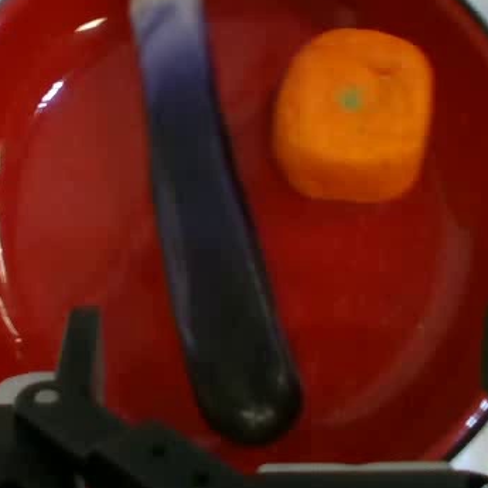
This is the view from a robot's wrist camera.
Q: I'm curious how wide the orange is. Give it in centimetres. A rough figure will do.
A: approx. 6 centimeters
Q: which one closer to camera, the red plate or the orange?
A: the orange
Q: Please tell me the depth of the eggplant as seen from the camera. Give it in centimetres. A rough figure will do.
A: approx. 31 centimeters
